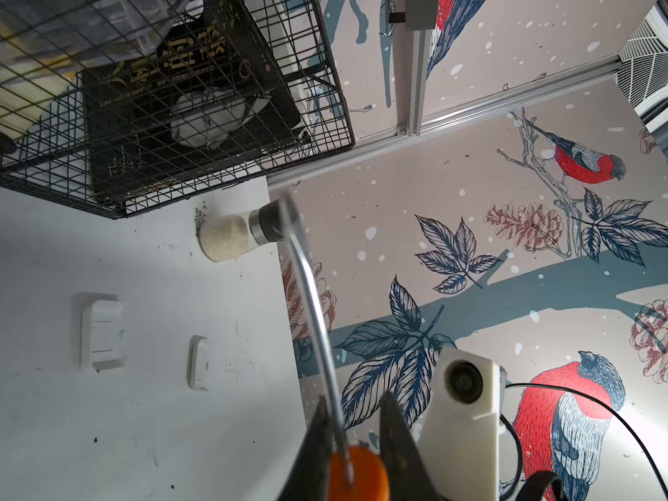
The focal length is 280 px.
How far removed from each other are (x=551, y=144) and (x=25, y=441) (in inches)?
37.33

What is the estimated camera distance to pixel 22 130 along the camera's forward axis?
195 mm

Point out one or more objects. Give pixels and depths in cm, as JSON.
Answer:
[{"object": "screwdriver", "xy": [359, 473], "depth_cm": 6.4}]

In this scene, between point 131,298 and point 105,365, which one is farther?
point 131,298

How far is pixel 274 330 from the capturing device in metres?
0.583

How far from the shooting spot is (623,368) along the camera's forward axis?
1.785 ft

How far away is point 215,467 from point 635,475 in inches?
30.26

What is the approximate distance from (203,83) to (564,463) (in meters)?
0.854

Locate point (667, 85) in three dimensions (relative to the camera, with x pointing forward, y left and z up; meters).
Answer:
(1.500, -1.981, 0.913)

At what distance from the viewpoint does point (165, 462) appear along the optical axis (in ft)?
0.944

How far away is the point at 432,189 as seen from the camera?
2.342ft

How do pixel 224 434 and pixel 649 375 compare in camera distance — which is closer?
pixel 224 434

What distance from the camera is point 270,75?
0.789ft

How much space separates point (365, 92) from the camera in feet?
2.042

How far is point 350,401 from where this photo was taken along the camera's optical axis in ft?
2.208

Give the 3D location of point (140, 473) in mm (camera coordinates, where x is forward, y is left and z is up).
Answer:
(262, 166, -181)

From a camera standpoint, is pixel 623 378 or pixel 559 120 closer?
pixel 623 378

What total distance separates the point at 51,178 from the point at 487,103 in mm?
839
